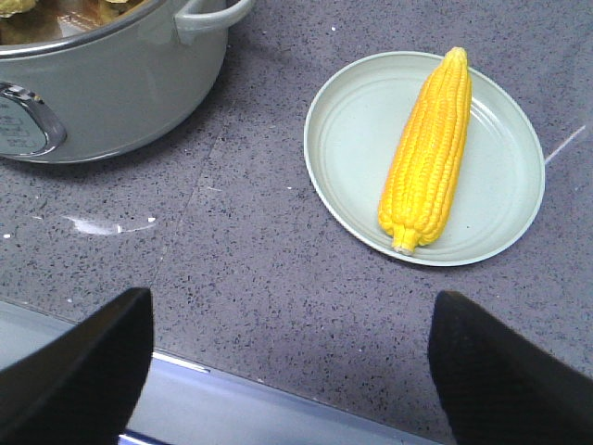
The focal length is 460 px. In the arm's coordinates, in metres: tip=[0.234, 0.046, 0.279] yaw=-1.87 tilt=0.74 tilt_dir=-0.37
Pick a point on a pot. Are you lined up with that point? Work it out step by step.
Pot: at (91, 95)
Where the gripper would land if lowered straight down: (267, 364)
Gap right in the image ≈ -0.115 m
Gap up in the image ≈ 0.148 m
Image right, in the arm's axes = (cos(yaw), sin(yaw)) = (cos(-1.87), sin(-1.87)) = (-0.295, -0.956)
Image up, in the arm's axes = (-sin(yaw), cos(yaw)) = (0.956, -0.295)
Move = gap right · image right + gap up · image up = -0.115 · (-0.295, -0.956) + 0.148 · (0.956, -0.295) = (0.175, 0.066) m
New position = tip + move = (0.234, 0.046) + (0.175, 0.066) = (0.409, 0.112) m
Distance to move = √(0.175² + 0.066²) = 0.187 m
Lined up (within 0.02 m)? 0.187 ≥ 0.02, so no
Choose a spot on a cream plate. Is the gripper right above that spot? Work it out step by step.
Cream plate: at (359, 111)
Where the gripper would land if lowered straight down: (267, 364)
Gap right in the image ≈ 0.071 m
Gap up in the image ≈ 0.209 m
Image right, in the arm's axes = (cos(yaw), sin(yaw)) = (cos(-1.87), sin(-1.87)) = (-0.295, -0.956)
Image up, in the arm's axes = (-sin(yaw), cos(yaw)) = (0.956, -0.295)
Move = gap right · image right + gap up · image up = 0.071 · (-0.295, -0.956) + 0.209 · (0.956, -0.295) = (0.179, -0.130) m
New position = tip + move = (0.234, 0.046) + (0.179, -0.130) = (0.413, -0.084) m
Distance to move = √(0.179² + (-0.130)²) = 0.221 m
Lined up (within 0.02 m)? 0.221 ≥ 0.02, so no
